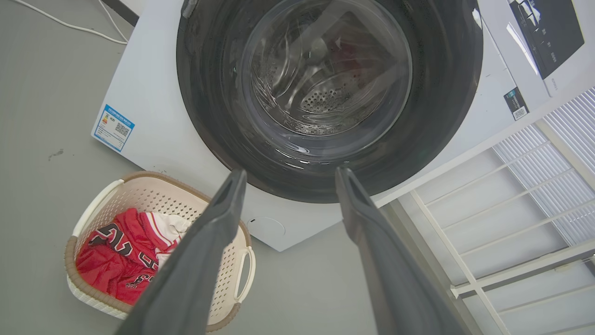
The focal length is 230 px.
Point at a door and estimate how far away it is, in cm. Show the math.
Position in the image: (208, 92)
Opposite edges: (183, 101), (472, 101)
Span in pixels = 472 - 183 = 289 px
Real span ≈ 49.5 cm
Depth = focal length · real span / span in pixels = 230 · 49.5 / 289 = 39.4 cm
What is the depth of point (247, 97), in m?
0.459
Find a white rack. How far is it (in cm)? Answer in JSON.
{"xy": [512, 195], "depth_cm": 149.9}
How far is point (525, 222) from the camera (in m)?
1.444
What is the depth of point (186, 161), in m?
0.547
